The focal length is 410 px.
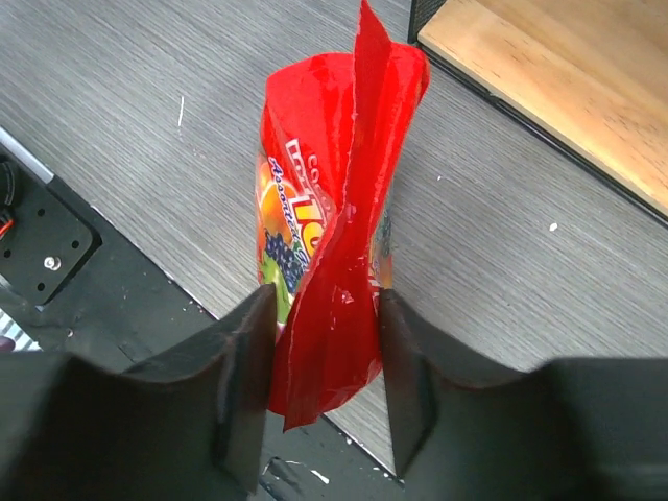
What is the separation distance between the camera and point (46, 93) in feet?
1.090

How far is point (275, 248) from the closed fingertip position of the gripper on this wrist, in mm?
44

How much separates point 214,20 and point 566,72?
0.260 m

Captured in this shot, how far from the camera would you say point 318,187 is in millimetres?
144

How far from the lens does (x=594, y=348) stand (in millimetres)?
252

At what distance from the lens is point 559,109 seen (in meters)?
0.259

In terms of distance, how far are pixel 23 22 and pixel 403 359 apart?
43.7 centimetres

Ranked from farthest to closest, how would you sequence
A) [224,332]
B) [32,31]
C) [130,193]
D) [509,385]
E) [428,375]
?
[32,31] > [130,193] > [224,332] > [428,375] > [509,385]

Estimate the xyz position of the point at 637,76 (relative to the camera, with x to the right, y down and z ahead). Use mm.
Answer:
(191, -109, 256)

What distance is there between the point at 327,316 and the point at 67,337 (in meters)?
0.265

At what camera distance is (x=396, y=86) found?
0.141 m

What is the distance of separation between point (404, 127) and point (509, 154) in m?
0.165

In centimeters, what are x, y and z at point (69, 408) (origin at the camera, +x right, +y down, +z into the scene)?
(-2.3, 1.4, 3.5)

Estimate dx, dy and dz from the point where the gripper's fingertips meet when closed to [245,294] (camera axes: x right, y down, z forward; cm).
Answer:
(-6.0, 1.4, 13.8)

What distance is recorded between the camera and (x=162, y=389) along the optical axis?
46 mm

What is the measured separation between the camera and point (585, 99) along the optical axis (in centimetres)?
25.8

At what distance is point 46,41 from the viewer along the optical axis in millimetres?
339

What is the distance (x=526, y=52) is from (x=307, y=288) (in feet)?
0.806

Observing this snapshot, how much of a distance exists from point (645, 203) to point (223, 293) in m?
0.282

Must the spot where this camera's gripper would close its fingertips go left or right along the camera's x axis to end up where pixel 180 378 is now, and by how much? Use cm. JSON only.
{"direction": "left", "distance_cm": 2.1}

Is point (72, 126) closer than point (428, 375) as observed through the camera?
No

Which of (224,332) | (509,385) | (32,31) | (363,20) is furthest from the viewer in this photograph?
(32,31)

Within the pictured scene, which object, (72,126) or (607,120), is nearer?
(607,120)

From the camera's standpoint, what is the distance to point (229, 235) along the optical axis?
295mm

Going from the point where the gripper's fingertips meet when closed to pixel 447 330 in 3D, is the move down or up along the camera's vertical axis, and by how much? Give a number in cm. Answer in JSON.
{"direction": "down", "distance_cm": 3.4}

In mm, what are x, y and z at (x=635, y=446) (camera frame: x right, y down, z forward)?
(22, 15, 30)

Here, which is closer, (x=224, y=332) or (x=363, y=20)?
(x=224, y=332)
